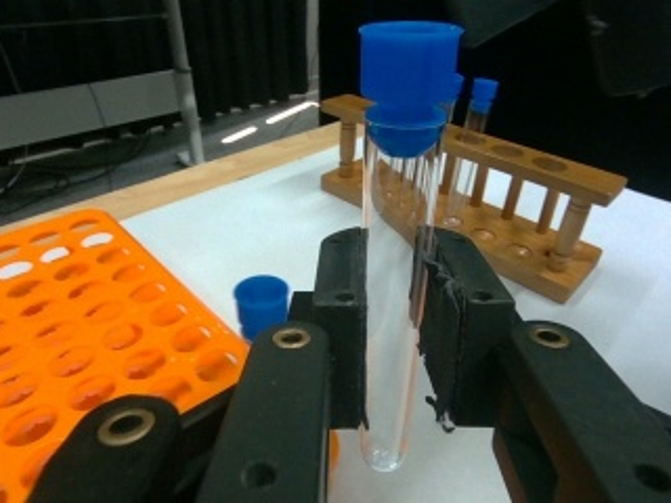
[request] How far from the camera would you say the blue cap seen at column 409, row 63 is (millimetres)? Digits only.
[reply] 59
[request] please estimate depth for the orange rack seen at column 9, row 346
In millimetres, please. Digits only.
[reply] 210
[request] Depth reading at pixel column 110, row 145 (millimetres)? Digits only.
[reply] 2052
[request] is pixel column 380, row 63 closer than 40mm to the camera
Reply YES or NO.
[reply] NO
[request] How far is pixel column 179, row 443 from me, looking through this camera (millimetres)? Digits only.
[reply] 62
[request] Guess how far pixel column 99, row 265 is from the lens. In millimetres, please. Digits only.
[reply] 259
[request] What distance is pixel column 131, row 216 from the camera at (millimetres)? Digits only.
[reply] 435
